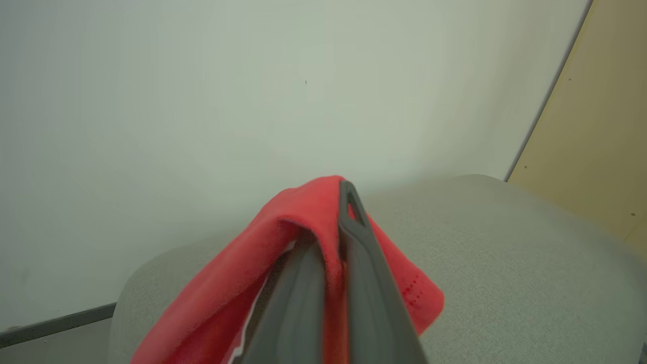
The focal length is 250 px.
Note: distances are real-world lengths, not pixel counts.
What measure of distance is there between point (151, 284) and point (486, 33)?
3.120 feet

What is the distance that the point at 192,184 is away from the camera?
550 mm

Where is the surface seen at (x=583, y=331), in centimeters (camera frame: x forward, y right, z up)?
(36.1, 39.2, -19.6)

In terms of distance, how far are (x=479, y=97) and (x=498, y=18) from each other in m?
0.212

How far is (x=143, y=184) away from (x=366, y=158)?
54.3cm

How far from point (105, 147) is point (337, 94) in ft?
1.549

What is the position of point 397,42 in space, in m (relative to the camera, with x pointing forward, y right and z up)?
(0.571, 0.168, 0.368)

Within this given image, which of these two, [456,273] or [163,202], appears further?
[163,202]

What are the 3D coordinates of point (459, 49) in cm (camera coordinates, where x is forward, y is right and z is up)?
(65.1, 35.5, 40.4)

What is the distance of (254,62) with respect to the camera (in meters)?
0.474

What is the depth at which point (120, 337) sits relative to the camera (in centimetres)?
33.2

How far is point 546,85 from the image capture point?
0.894 meters

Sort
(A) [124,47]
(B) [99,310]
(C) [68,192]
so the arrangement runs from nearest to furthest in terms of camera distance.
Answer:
(A) [124,47] < (C) [68,192] < (B) [99,310]

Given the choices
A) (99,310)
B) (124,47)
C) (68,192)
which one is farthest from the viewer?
(99,310)

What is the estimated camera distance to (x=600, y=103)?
71.5 centimetres

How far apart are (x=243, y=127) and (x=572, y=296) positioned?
2.251 feet

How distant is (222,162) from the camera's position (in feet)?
1.813

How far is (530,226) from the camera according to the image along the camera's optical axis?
22.25 inches

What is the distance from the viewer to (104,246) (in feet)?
1.763

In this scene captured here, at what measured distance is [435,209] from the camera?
0.581 metres

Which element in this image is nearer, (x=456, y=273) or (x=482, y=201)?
(x=456, y=273)

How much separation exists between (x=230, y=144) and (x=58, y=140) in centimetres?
28.5
